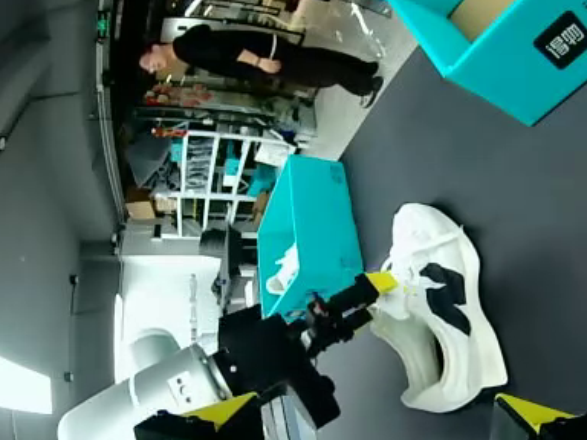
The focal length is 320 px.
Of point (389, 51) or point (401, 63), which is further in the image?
point (389, 51)

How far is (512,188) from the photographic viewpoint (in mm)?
312

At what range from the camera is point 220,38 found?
1.73m

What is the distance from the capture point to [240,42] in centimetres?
176.2

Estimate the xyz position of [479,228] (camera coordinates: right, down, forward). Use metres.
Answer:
(0.232, 0.004, 0.358)

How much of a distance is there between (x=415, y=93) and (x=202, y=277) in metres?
4.89

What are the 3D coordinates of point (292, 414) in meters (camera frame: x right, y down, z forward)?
(-0.042, 0.818, 1.198)

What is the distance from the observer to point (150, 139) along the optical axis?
340.8 cm

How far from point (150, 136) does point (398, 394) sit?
146.89 inches

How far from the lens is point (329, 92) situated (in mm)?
3262

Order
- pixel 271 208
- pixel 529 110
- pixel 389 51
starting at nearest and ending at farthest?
pixel 529 110
pixel 271 208
pixel 389 51

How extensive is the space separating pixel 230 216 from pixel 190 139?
5.434ft

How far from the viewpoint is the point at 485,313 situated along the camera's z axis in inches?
12.86

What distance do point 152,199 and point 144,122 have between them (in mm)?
1588

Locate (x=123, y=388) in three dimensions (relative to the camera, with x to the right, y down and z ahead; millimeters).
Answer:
(-169, 139, 239)

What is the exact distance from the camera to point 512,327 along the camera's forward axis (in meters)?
0.28

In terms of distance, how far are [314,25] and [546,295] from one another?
17.018ft

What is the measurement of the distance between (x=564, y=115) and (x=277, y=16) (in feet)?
18.76

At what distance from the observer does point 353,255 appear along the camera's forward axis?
644 mm

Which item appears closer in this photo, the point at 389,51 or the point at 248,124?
the point at 389,51

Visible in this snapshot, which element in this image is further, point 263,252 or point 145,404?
point 263,252

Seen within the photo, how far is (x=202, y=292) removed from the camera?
15.867 feet

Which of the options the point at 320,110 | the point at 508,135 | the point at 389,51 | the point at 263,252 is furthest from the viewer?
the point at 320,110
